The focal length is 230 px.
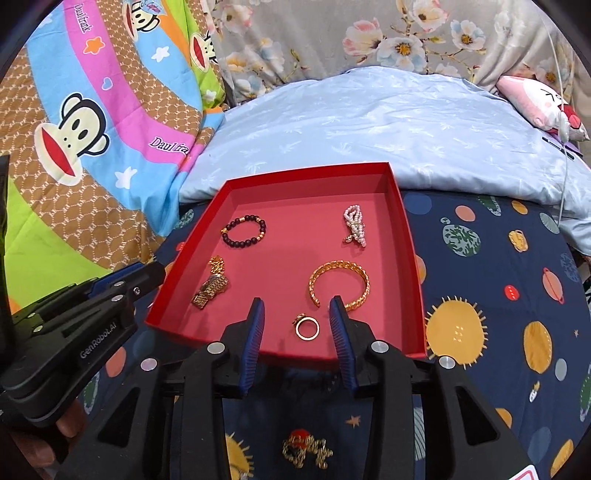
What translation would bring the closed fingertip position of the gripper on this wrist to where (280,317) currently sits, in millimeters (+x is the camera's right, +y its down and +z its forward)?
(-16, 29, 82)

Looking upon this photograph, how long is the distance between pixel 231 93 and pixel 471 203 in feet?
3.263

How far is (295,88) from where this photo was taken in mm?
777

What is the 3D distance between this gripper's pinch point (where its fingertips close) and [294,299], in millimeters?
94

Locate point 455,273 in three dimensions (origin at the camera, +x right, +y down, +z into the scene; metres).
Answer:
(0.163, 0.025, 0.192)

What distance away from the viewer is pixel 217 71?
26.77 inches

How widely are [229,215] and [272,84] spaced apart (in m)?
0.914

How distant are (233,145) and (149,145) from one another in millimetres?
222

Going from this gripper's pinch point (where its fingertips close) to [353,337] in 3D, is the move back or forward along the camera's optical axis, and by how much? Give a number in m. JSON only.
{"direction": "back", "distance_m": 0.044}

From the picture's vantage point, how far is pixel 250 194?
34.0 centimetres

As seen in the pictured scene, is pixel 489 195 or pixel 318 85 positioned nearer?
pixel 489 195

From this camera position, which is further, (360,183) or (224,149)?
(224,149)

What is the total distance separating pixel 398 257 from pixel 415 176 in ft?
0.432

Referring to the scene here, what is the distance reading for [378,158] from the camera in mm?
304

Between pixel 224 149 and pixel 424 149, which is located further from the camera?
pixel 224 149

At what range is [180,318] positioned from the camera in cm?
22.7

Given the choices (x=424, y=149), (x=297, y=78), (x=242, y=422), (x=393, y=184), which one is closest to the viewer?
(x=242, y=422)

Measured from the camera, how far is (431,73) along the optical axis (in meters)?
0.645

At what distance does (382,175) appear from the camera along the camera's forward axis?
0.914 ft

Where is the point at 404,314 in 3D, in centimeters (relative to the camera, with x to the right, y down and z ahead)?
(9.3, 5.7, 17.7)

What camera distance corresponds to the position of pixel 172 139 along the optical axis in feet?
1.508

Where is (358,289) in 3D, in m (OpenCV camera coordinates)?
(0.060, 0.039, 0.212)

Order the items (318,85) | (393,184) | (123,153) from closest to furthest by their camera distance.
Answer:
(393,184) → (123,153) → (318,85)

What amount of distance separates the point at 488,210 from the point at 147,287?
393mm

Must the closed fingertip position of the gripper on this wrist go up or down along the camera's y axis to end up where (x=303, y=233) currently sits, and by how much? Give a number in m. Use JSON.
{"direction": "up", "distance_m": 0.054}

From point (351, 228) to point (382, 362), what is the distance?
7.88 inches

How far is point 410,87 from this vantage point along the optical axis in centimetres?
60.4
